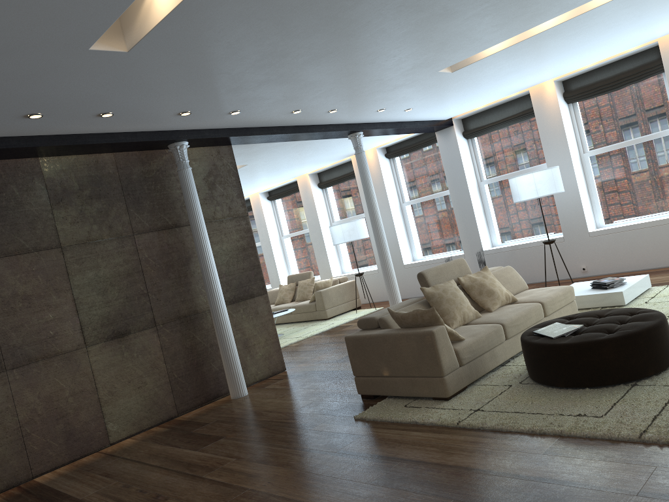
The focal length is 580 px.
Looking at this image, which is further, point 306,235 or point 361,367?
point 306,235

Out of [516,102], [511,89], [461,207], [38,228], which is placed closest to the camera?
[38,228]

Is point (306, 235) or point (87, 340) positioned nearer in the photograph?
point (87, 340)

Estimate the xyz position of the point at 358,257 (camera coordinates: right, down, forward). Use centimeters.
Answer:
(52, 15, 1258)

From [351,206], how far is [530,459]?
954cm

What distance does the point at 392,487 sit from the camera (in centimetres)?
329

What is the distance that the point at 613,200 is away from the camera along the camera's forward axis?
8.69m

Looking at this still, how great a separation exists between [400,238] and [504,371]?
258 inches

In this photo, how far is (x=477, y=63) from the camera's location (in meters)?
6.50

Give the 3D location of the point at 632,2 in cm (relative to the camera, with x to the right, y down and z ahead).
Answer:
(285, -238, 556)

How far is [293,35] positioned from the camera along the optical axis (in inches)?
170

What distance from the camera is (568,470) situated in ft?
9.83

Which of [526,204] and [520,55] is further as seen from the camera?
[526,204]

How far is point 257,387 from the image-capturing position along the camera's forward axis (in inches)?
264

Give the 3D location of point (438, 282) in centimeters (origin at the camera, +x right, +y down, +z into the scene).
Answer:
(103, 32, 579)

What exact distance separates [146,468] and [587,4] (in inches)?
226

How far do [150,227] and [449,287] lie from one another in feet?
10.7

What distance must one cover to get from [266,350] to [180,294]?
1.32 meters

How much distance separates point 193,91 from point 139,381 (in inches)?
117

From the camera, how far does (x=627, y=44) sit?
24.1 ft

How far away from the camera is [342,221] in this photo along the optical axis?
41.7ft

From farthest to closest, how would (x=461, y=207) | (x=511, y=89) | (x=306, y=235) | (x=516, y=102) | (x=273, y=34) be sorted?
(x=306, y=235), (x=461, y=207), (x=516, y=102), (x=511, y=89), (x=273, y=34)

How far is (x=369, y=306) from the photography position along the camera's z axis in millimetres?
11566
